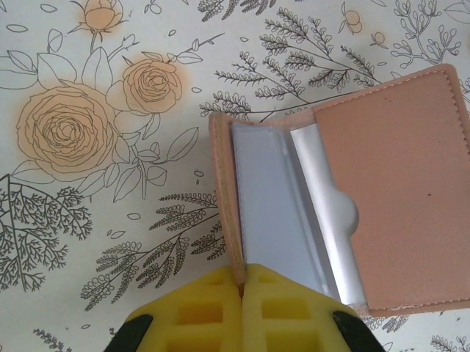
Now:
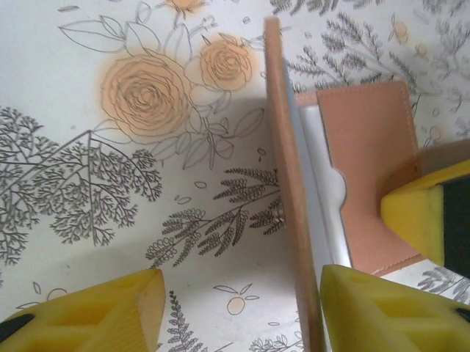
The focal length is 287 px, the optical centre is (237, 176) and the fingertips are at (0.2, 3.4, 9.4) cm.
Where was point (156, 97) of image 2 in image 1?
[78, 130]
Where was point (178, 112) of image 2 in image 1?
[103, 143]
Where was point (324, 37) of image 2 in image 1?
[263, 39]
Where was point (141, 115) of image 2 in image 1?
[62, 151]
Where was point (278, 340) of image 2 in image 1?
out of view
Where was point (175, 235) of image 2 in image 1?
[111, 271]
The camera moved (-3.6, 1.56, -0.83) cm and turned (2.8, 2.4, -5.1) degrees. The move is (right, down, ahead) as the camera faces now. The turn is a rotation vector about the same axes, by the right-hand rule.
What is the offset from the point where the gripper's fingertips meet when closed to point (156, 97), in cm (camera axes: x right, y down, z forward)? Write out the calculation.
Match in image 1: (78, 130)
Lens distortion: small
With the camera's turn undone = (78, 130) rotated by (-2.8, -2.4, 5.1) degrees = (67, 129)
Disparity in x = 67 − 156 = -89 px
Pixels from centre = 67 − 237 = -170 px
Depth = (focal length × move right − pixels from centre × move ahead) ÷ disparity = (287 × (-3.6) − (-170) × (-0.83)) ÷ (-89) = (-1033.2 − 141.1) ÷ (-89) = -1174.3 ÷ (-89) = 13.2 cm
Right of the camera = (x − centre x) × depth ÷ focal length = (156 − 237) × 13.2 ÷ 287 = -3.7 cm
Down from the camera = (y − centre y) × depth ÷ focal length = (97 − 176) × 13.2 ÷ 287 = -3.6 cm
Offset = (right, down, depth) − fingertips = (-3.7, -3.6, 13.2) − (0.2, 3.4, 9.4) = (-3.9, -7.0, 3.8) cm
Between the fingers? no
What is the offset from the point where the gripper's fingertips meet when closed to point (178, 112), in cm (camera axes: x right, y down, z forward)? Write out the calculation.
Match in image 1: (103, 143)
Lens distortion: small
With the camera's turn undone = (103, 143) rotated by (-2.8, -2.4, 5.1) degrees = (92, 144)
Disparity in x = 92 − 178 = -86 px
Pixels from centre = 92 − 237 = -145 px
Depth = (focal length × move right − pixels from centre × move ahead) ÷ disparity = (287 × (-3.6) − (-145) × (-0.83)) ÷ (-86) = (-1033.2 − 120.35) ÷ (-86) = -1153.55 ÷ (-86) = 13.4 cm
Right of the camera = (x − centre x) × depth ÷ focal length = (178 − 237) × 13.4 ÷ 287 = -2.8 cm
Down from the camera = (y − centre y) × depth ÷ focal length = (112 − 176) × 13.4 ÷ 287 = -3.0 cm
Offset = (right, down, depth) − fingertips = (-2.8, -3.0, 13.4) − (0.2, 3.4, 9.4) = (-3.0, -6.4, 4.0) cm
Between the fingers? no
